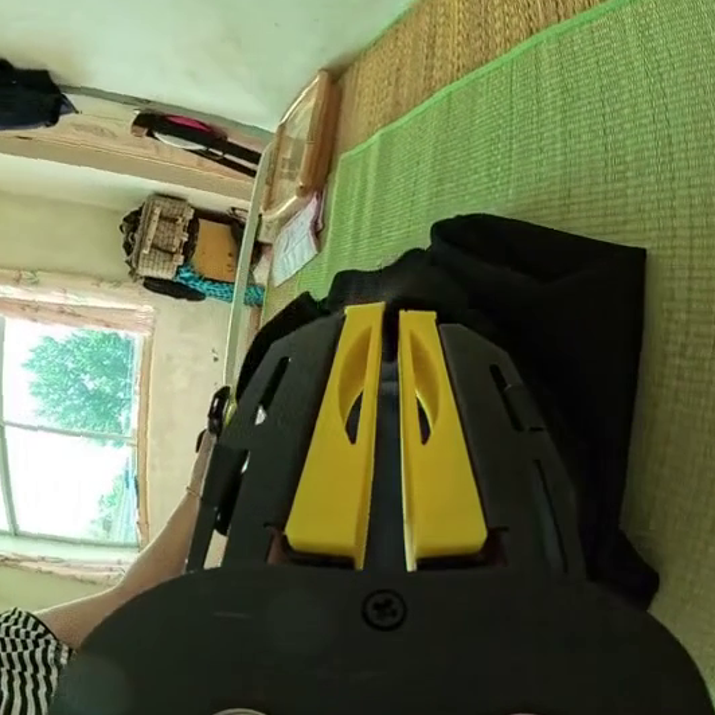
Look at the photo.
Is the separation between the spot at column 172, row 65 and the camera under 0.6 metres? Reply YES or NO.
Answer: NO
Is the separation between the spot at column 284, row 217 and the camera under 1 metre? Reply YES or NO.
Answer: NO
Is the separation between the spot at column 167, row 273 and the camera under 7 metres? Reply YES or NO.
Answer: YES
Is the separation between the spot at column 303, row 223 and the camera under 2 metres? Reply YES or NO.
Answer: YES
